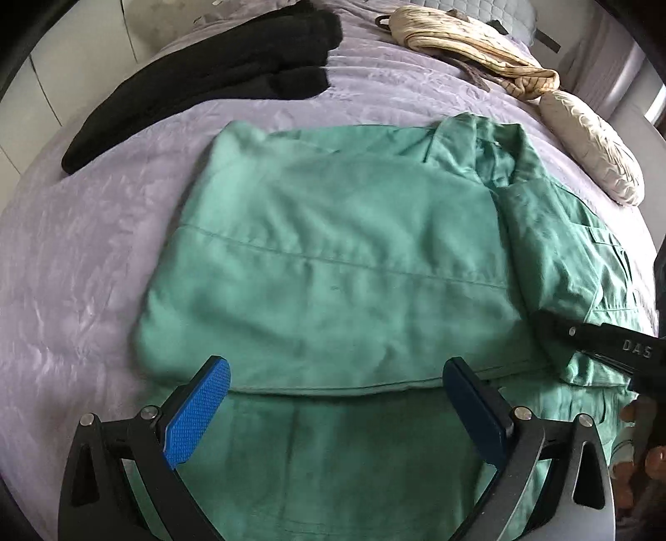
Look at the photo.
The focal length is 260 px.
Operator: Estimate the distance from the camera to the point at (275, 357).
Robot: 13.1 centimeters
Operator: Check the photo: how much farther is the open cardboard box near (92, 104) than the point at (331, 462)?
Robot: no open cardboard box in view
Operator: How far back from the lens is the green jacket near (333, 266)?
Robot: 16.3 centimeters
Operator: Tell me how far it is between the point at (228, 394) and the point at (393, 259).
Robot: 13.7 centimeters
